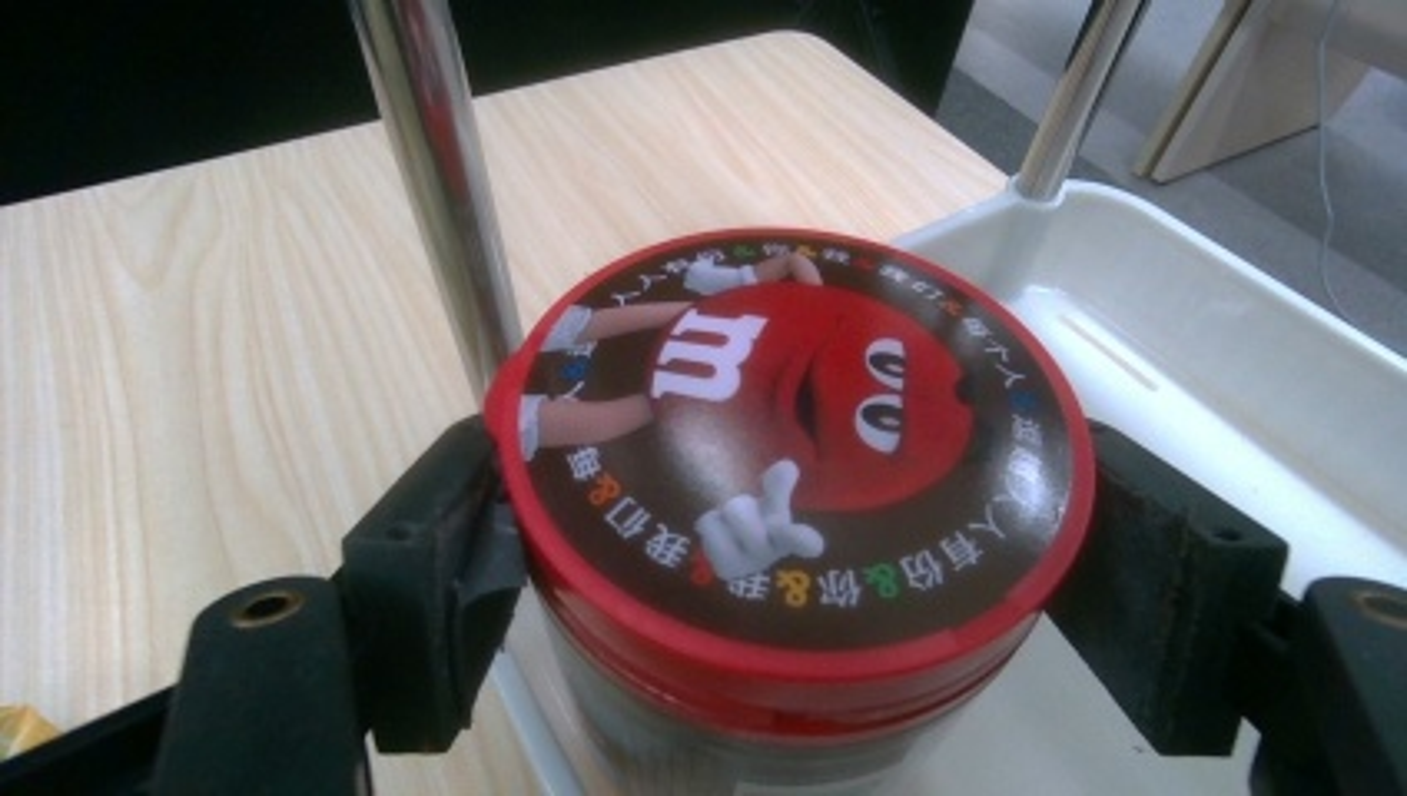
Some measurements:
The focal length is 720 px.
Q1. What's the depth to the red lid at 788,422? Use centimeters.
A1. 8.0cm.

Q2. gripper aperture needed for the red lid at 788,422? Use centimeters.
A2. 6.3cm.

